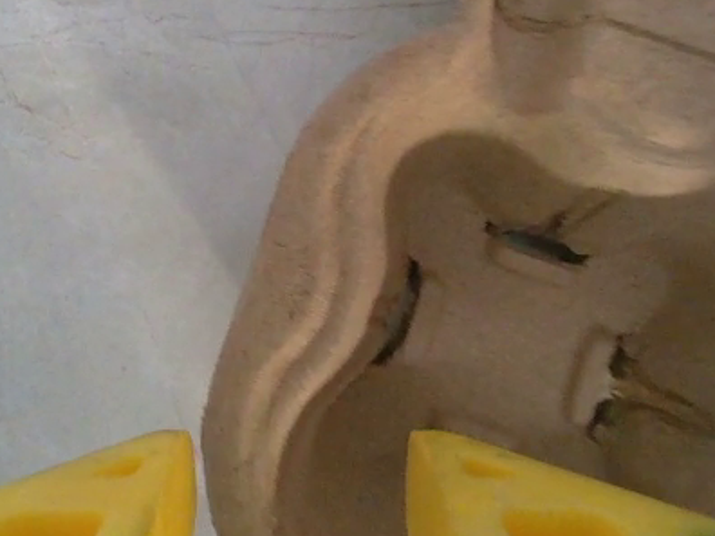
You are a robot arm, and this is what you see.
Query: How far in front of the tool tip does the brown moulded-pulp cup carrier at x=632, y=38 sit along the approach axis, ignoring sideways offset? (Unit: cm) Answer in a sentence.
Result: The fingertips would draw even with the brown moulded-pulp cup carrier at x=632, y=38 after a forward move of 3.7 centimeters.
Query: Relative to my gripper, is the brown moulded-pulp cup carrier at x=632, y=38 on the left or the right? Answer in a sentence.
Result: In the photo, the brown moulded-pulp cup carrier at x=632, y=38 is found to the right of the gripper.
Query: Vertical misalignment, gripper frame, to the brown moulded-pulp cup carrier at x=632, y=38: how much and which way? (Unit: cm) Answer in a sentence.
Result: The gripper's vertical error to the brown moulded-pulp cup carrier at x=632, y=38, expressed in its own frame, is 4.8 centimeters up.
